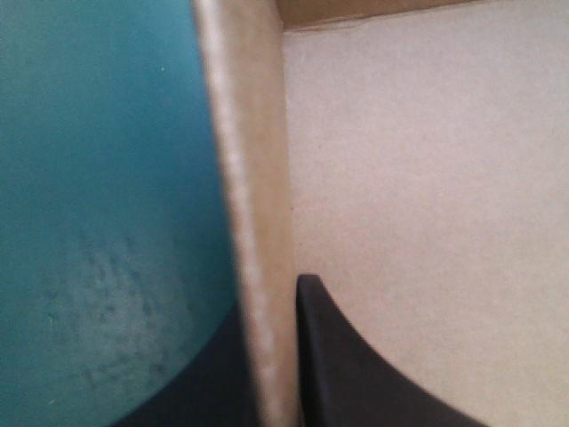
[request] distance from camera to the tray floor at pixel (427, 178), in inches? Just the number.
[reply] 6.0
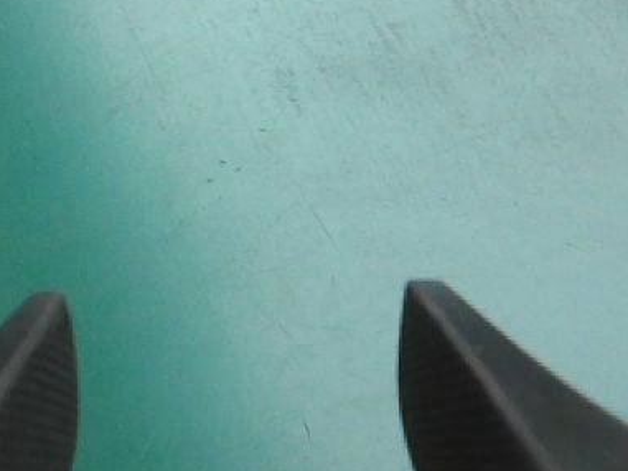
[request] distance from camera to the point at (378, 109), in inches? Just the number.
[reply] 17.9
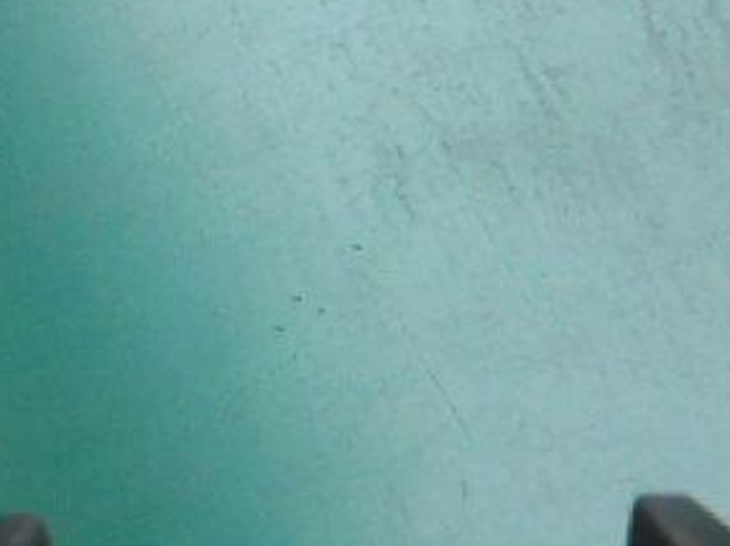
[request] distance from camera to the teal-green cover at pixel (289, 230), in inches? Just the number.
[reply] 18.7
